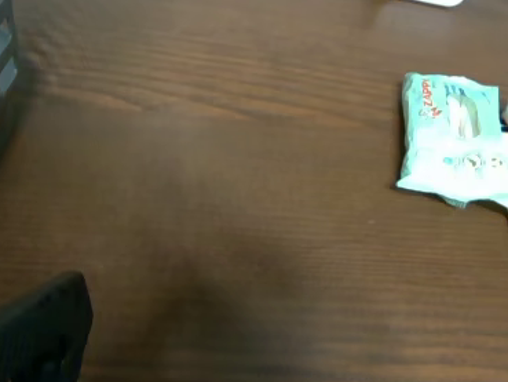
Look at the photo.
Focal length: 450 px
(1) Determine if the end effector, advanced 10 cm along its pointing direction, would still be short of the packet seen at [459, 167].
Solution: Yes
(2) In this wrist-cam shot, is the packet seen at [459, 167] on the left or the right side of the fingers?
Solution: Right!
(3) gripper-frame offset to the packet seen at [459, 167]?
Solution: Right 10.2 cm, down 7.1 cm and forward 18.5 cm
